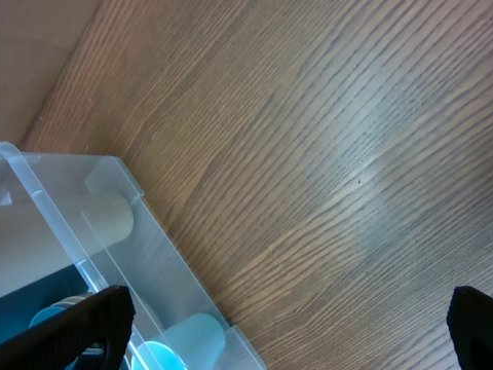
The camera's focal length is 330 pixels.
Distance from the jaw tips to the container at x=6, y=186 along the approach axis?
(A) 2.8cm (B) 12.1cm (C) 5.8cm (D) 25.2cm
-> D
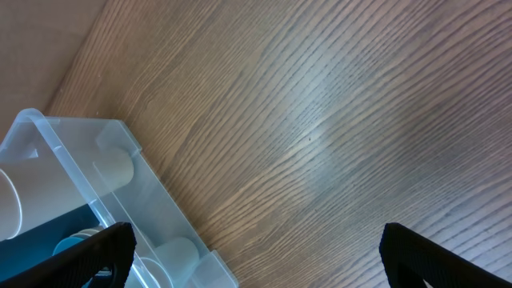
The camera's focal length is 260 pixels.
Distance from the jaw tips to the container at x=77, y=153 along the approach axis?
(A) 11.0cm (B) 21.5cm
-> B
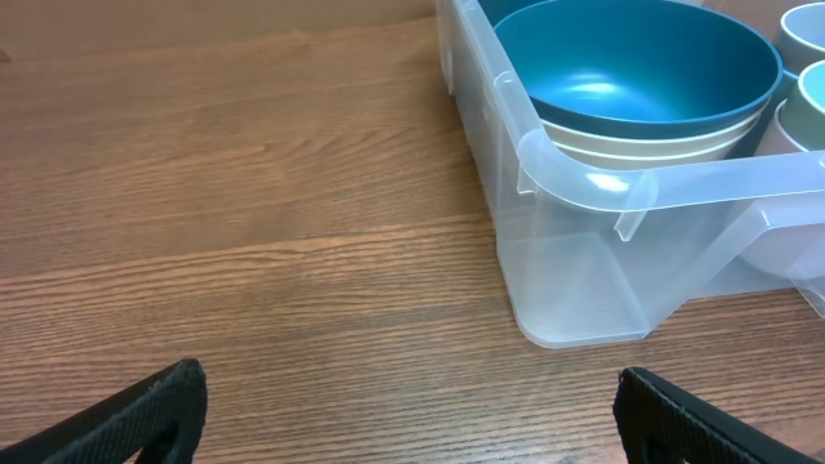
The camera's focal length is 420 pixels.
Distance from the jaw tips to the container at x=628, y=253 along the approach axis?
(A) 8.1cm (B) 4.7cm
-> A
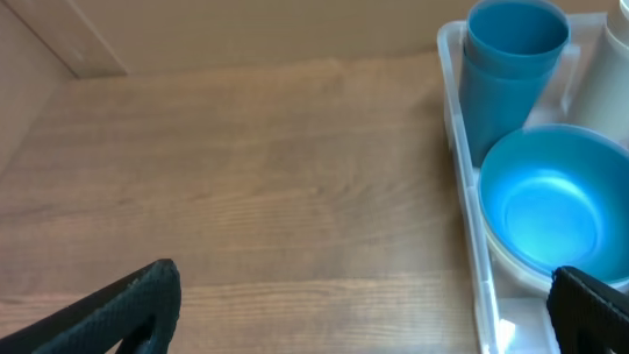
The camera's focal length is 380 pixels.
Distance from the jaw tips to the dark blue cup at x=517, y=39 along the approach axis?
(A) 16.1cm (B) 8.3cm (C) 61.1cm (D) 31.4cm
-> D
